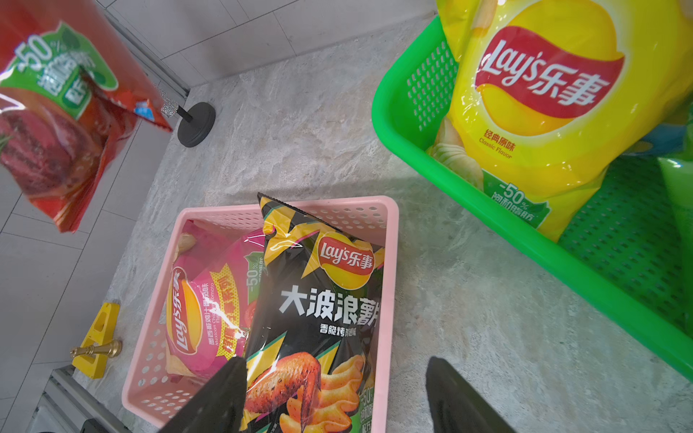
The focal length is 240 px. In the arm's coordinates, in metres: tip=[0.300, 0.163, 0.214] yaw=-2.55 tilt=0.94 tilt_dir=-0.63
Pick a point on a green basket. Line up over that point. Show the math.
Green basket: at (614, 256)
Spot straight below the gripper: (417, 349)
Error right in the image ≈ 0.181 m
Error up in the image ≈ 0.075 m
Image right, in the arm's axes = (cos(yaw), sin(yaw)) = (cos(-2.55), sin(-2.55)) = (-0.830, -0.558)
Image up, in the arm's axes = (-sin(yaw), cos(yaw)) = (0.558, -0.830)
Move = error right × image right + error up × image up = 0.181 × (-0.830, -0.558) + 0.075 × (0.558, -0.830) = (-0.108, -0.163) m
Target = tip + move = (0.300, 0.163) + (-0.108, -0.163) = (0.192, 0.000) m
Length of the move = √((-0.108)² + (-0.163)²) = 0.196 m
Lined up already (within 0.02 m)? 0.196 ≥ 0.02, so no
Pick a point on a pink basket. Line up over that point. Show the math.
Pink basket: at (366, 217)
Spot straight below the gripper: (417, 349)
Error right in the image ≈ -0.033 m
Error up in the image ≈ 0.129 m
Image right, in the arm's axes = (cos(yaw), sin(yaw)) = (cos(-2.55), sin(-2.55)) = (-0.830, -0.558)
Image up, in the arm's axes = (-sin(yaw), cos(yaw)) = (0.558, -0.830)
Move = error right × image right + error up × image up = -0.033 × (-0.830, -0.558) + 0.129 × (0.558, -0.830) = (0.099, -0.089) m
Target = tip + move = (0.300, 0.163) + (0.099, -0.089) = (0.399, 0.074) m
Length of the move = √(0.099² + (-0.089)²) = 0.133 m
Lined up already (within 0.02 m)? 0.133 ≥ 0.02, so no
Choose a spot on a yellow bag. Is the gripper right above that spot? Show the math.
Yellow bag: at (576, 73)
Spot straight below the gripper: (417, 349)
Error right in the image ≈ 0.133 m
Error up in the image ≈ 0.150 m
Image right, in the arm's axes = (cos(yaw), sin(yaw)) = (cos(-2.55), sin(-2.55)) = (-0.830, -0.558)
Image up, in the arm's axes = (-sin(yaw), cos(yaw)) = (0.558, -0.830)
Move = error right × image right + error up × image up = 0.133 × (-0.830, -0.558) + 0.150 × (0.558, -0.830) = (-0.027, -0.199) m
Target = tip + move = (0.300, 0.163) + (-0.027, -0.199) = (0.273, -0.036) m
Length of the move = √((-0.027)² + (-0.199)²) = 0.201 m
Lined up (within 0.02 m)? 0.201 ≥ 0.02, so no
